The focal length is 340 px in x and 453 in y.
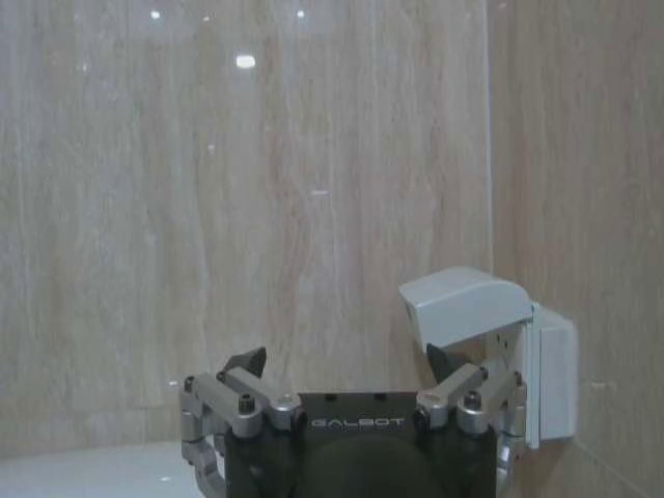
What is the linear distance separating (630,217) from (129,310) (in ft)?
1.711

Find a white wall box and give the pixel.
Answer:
(488, 343)

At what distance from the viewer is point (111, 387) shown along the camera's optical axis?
410mm

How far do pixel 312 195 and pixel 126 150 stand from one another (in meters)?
0.241

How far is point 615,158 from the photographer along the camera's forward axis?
0.929 ft

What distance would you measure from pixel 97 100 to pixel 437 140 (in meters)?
0.433

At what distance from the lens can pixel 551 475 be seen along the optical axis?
363 millimetres

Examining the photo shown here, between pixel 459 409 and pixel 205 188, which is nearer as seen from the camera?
pixel 459 409

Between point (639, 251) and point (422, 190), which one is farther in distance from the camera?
point (422, 190)

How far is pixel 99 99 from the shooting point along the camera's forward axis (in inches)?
16.69

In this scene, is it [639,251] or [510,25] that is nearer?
[639,251]

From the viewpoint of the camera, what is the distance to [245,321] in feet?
1.369

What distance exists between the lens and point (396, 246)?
0.420 meters

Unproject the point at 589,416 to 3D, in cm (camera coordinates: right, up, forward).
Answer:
(23.3, -11.1, 30.9)

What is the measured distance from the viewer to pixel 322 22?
431 millimetres

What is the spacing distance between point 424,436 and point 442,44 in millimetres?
418

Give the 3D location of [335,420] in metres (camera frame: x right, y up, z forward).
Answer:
(0.000, -0.046, 0.124)

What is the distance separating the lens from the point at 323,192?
422 millimetres
